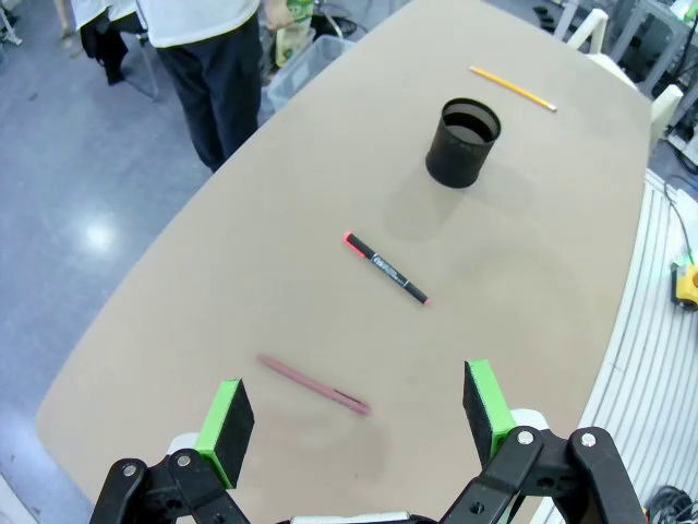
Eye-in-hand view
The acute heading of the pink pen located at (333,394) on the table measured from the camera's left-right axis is 26 deg.
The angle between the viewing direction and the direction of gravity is 23 deg.
